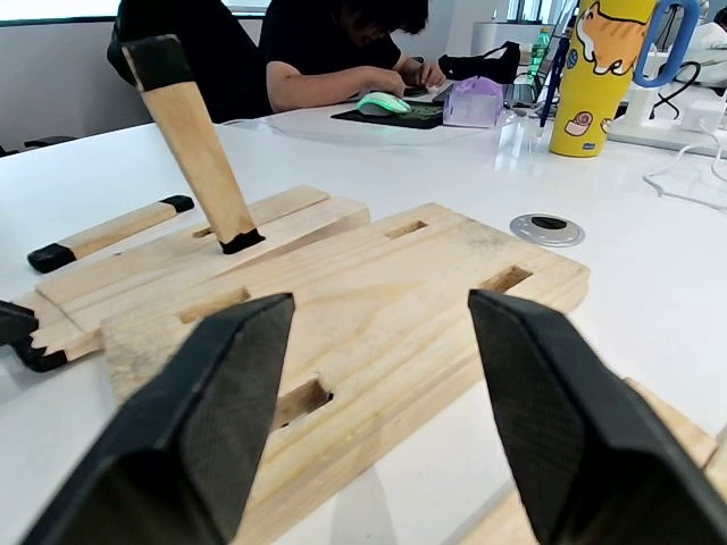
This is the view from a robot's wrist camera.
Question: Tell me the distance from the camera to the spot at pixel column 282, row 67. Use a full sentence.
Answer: The spot at pixel column 282, row 67 appears at a camera distance of 85.1 cm.

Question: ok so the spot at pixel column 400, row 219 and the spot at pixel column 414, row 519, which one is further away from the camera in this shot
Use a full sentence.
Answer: Comparing the spot at pixel column 414, row 519 and the spot at pixel column 400, row 219, the more distant object is the spot at pixel column 400, row 219.

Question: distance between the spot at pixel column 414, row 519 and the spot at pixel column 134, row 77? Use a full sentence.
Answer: The distance of the spot at pixel column 414, row 519 from the spot at pixel column 134, row 77 is about 24.1 cm.

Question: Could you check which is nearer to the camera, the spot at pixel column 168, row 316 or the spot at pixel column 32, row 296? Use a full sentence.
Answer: Of the spot at pixel column 168, row 316 and the spot at pixel column 32, row 296, nearest the camera position is the spot at pixel column 168, row 316.

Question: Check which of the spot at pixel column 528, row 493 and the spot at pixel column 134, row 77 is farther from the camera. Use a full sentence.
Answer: Ranking the spot at pixel column 528, row 493 and the spot at pixel column 134, row 77 by depth, the farther comes out as the spot at pixel column 134, row 77.

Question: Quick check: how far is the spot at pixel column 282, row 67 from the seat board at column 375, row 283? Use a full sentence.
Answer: In the real scene, the spot at pixel column 282, row 67 and the seat board at column 375, row 283 are separated by 87.8 cm, point to point.

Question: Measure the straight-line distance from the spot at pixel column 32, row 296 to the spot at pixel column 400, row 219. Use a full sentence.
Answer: The direct distance between the spot at pixel column 32, row 296 and the spot at pixel column 400, row 219 works out to 24.4 cm.

